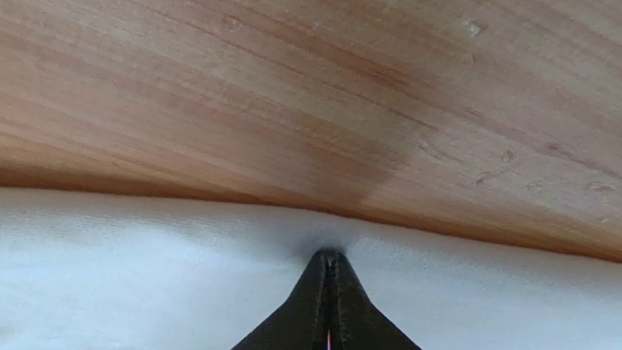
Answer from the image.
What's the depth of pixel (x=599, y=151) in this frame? 11 centimetres
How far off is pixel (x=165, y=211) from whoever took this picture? 14 centimetres
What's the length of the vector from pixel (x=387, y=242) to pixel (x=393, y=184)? 2 centimetres
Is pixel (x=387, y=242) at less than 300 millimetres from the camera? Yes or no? Yes
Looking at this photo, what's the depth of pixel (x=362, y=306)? 11 centimetres
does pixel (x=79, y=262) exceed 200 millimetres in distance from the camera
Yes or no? No
